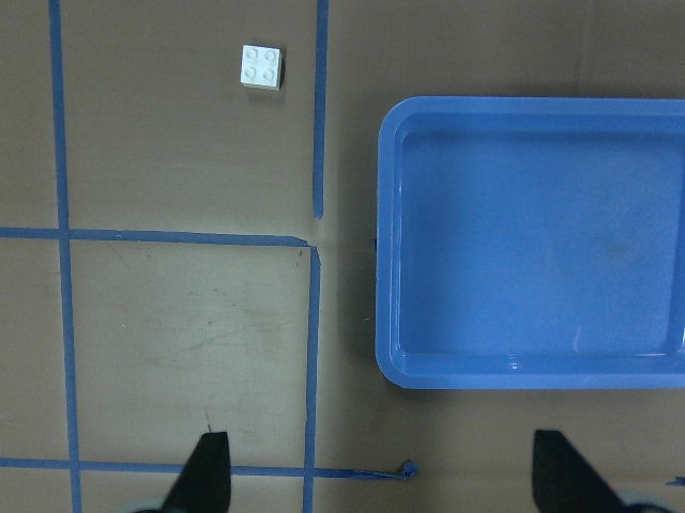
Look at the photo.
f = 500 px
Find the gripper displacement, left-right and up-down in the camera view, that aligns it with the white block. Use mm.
89 to the left; 191 up
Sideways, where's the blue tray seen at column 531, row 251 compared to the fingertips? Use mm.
164 to the right
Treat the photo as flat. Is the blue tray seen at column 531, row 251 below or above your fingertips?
above
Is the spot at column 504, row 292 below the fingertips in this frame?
no
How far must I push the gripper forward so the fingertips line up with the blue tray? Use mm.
324
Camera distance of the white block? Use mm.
435
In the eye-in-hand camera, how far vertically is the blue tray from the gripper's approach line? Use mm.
28 up
